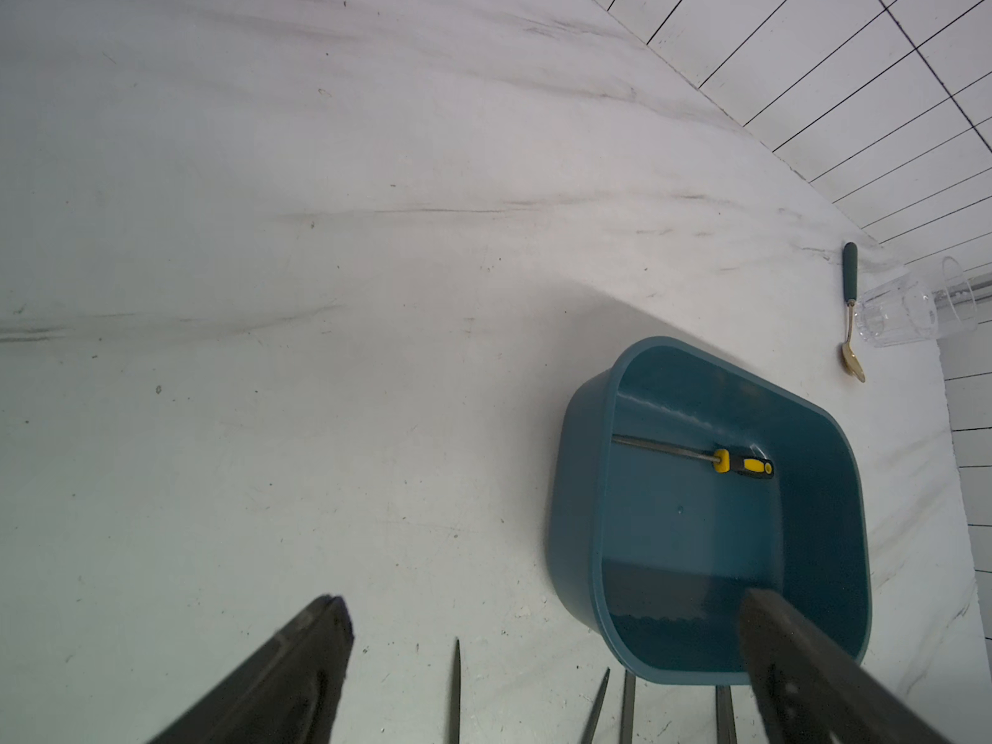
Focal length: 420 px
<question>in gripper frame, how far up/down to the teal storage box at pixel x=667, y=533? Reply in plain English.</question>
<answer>It's 5.5 inches down in the gripper's frame.</answer>
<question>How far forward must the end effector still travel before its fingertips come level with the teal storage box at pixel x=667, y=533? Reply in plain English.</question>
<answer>6.0 inches.</answer>
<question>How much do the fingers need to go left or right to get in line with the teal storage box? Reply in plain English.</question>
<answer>Maybe 3.8 inches right.</answer>
